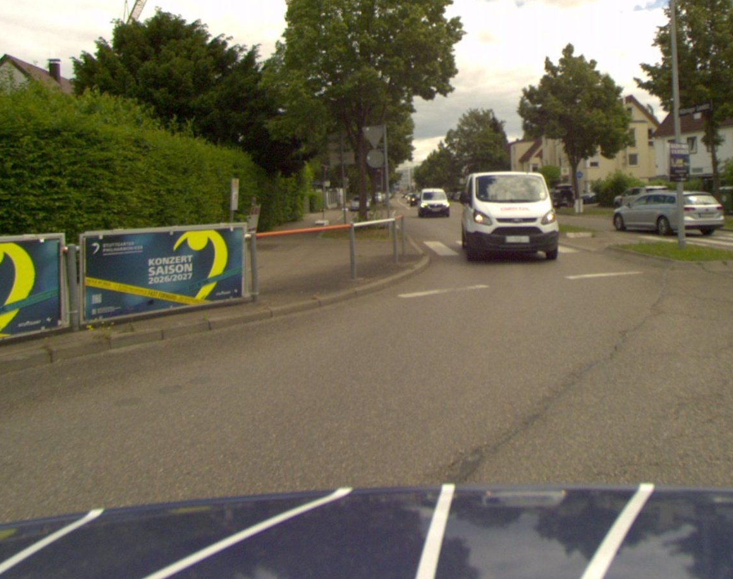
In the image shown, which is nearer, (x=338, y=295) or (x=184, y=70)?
(x=338, y=295)

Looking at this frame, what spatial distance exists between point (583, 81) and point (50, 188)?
109 ft

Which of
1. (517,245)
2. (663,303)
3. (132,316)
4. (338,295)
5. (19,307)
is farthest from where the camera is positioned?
(517,245)

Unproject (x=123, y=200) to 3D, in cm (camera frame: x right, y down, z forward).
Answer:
(-402, -158, 1055)

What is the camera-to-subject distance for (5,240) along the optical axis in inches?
349

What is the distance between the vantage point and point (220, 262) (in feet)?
24.6

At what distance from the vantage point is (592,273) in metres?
11.0

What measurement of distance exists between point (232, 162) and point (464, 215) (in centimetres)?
693

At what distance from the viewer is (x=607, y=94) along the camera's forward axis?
1379 inches

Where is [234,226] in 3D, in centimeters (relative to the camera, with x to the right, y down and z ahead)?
(-349, -182, 1691)

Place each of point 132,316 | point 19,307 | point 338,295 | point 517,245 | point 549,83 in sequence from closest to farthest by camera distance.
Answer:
1. point 19,307
2. point 132,316
3. point 338,295
4. point 517,245
5. point 549,83

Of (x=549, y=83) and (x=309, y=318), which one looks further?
(x=549, y=83)

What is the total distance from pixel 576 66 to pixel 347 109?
22104 millimetres

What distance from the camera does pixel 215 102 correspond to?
1950cm

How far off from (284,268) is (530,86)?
30965 mm

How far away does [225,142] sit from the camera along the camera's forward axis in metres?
20.9

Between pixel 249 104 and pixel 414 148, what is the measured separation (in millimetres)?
38784

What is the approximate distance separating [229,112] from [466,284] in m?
13.0

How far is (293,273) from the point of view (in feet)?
37.7

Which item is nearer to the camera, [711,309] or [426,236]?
[711,309]

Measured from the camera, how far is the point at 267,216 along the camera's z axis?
22221 mm

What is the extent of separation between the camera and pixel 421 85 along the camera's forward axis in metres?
18.7

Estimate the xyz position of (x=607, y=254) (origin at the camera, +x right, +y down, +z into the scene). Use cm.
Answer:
(571, -79, 1316)
